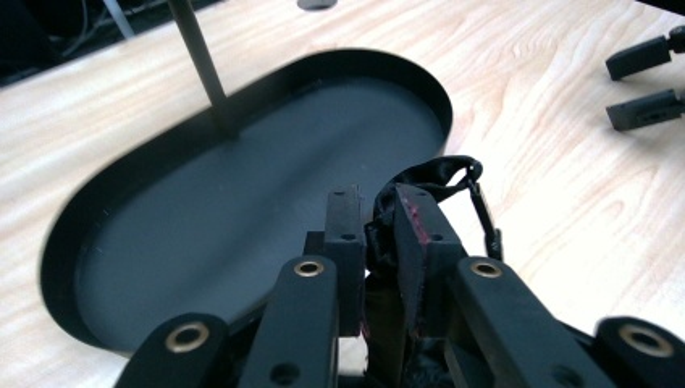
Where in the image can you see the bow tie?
(437, 173)

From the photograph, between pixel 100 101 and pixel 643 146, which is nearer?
pixel 643 146

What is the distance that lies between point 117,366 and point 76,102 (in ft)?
0.864

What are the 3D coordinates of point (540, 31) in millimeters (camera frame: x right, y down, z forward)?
(208, -171, 366)

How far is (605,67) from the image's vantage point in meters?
0.327

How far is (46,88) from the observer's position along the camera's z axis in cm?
34.9

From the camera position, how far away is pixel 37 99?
0.338m

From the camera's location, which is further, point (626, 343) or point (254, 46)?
point (254, 46)

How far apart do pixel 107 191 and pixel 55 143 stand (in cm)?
10.7

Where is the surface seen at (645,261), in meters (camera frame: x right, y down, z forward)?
(0.188, 0.041, 0.216)

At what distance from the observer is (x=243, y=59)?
1.186 ft

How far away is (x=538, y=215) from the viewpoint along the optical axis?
23.8cm

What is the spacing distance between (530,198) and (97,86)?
0.405 meters

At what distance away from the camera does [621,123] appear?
26.9cm

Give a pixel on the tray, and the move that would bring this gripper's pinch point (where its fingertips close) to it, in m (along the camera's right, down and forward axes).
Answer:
(243, 201), offset (-0.082, -0.003, 0.140)

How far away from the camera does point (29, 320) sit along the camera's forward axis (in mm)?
213

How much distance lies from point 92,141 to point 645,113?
442mm

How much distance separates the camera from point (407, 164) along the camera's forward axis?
0.268m
